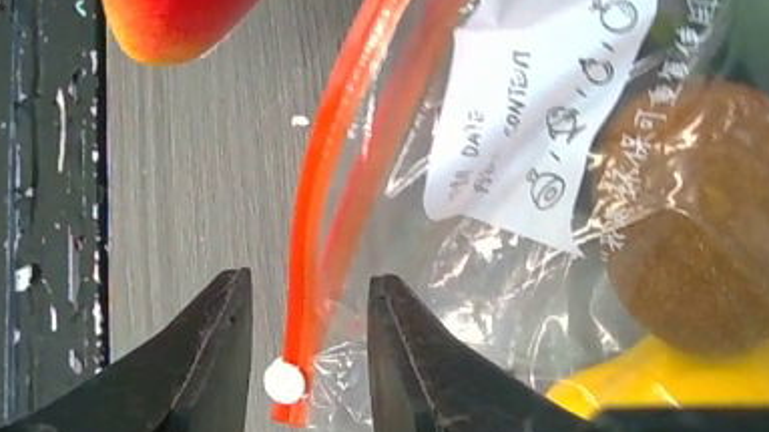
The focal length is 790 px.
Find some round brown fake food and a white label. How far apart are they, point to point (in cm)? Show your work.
Round brown fake food: at (711, 181), depth ≈ 18.9 cm
White label: at (545, 51), depth ≈ 20.7 cm
Gap in the image plane ≈ 4.9 cm
Depth gap = 20.7 − 18.9 = 1.8 cm
Total distance = √(gap in the image plane² + depth gap²) = √(4.9² + 1.8²) = 5.2 cm
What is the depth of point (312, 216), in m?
0.240
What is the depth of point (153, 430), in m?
0.076
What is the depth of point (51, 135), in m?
0.438
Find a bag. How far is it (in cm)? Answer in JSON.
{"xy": [643, 115], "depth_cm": 19.9}
